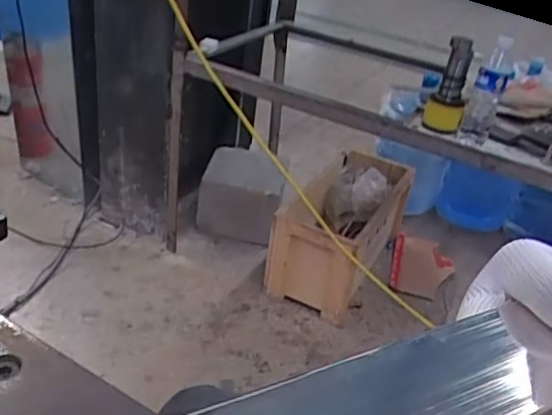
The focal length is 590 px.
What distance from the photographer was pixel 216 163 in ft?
6.96

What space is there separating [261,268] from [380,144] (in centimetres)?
69.5

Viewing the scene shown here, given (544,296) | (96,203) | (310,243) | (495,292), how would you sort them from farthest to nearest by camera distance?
1. (96,203)
2. (310,243)
3. (495,292)
4. (544,296)

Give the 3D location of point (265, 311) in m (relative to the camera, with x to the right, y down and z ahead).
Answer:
(-0.031, 0.304, 1.705)

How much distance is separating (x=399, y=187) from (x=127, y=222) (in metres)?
0.94

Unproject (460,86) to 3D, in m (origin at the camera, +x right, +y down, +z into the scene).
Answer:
(0.422, -0.277, 1.335)

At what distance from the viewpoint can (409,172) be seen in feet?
6.74

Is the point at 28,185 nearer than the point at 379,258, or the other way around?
the point at 379,258

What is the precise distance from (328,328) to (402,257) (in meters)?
0.56

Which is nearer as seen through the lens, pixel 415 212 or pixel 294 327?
pixel 294 327

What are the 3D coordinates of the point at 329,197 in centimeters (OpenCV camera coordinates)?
(18.5, -3.3, 200.5)

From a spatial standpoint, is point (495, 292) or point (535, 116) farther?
point (535, 116)

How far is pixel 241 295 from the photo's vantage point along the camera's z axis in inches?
69.32

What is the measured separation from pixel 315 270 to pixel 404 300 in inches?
13.11

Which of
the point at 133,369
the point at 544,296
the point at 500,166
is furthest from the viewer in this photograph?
the point at 133,369

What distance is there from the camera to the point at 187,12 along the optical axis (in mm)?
1361

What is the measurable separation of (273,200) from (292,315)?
50.6 centimetres

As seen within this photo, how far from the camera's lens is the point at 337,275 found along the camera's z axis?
1644mm

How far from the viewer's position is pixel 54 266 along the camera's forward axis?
5.918 ft

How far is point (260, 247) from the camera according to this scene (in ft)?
6.63

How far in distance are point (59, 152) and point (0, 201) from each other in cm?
28.9

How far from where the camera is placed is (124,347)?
1.54 metres

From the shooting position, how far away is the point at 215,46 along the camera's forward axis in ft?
6.32
